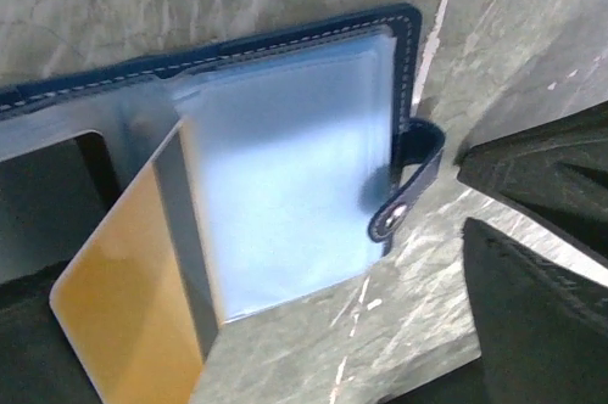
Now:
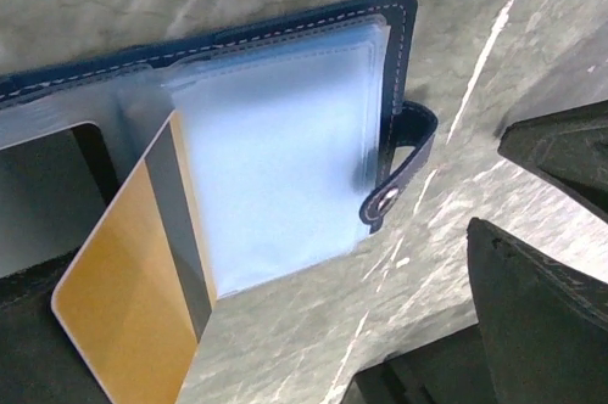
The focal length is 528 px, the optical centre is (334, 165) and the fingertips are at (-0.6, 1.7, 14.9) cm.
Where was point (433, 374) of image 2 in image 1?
out of view
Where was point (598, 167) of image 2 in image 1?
[563, 189]
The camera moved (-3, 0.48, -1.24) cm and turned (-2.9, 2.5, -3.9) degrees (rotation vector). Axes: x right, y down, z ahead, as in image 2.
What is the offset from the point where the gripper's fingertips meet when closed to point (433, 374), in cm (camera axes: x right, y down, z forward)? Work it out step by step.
Same point in image 1: out of view, so can't triangulate
Depth by eye ≈ 33.4 cm
Right of the camera = (x - centre x) × depth / focal length = (433 - 334) × 33.4 / 528 = 6.3 cm
Down from the camera = (y - centre y) × depth / focal length = (374 - 165) × 33.4 / 528 = 13.2 cm
Offset = (right, down, depth) - fingertips = (6.3, 13.2, 33.4) - (-0.6, 1.7, 14.9) = (6.9, 11.5, 18.5) cm
Is that point where the fingertips would close? no
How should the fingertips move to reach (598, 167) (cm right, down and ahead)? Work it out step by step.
Same point in image 1: (563, 189)
Lens distortion: small
Without the rotation = (563, 189) rotated by (2.9, -2.5, 3.9) degrees = (535, 177)
Shift in x = 535 - 598 = -63 px
Pixels from centre = 535 - 334 = 201 px
Depth = (focal length × move right - pixels from centre × move ahead) / shift = (528 × (-3) - 201 × (-1.24)) / (-63) = (-1584 - (-249.24)) / (-63) = -1334.76 / (-63) = 21.2 cm
Right of the camera = (x - centre x) × depth / focal length = (598 - 334) × 21.2 / 528 = 10.6 cm
Down from the camera = (y - centre y) × depth / focal length = (167 - 165) × 21.2 / 528 = 0.1 cm
Offset = (right, down, depth) - fingertips = (10.6, 0.1, 21.2) - (-0.6, 1.7, 14.9) = (11.2, -1.6, 6.3) cm
Is that point where the fingertips would close? no
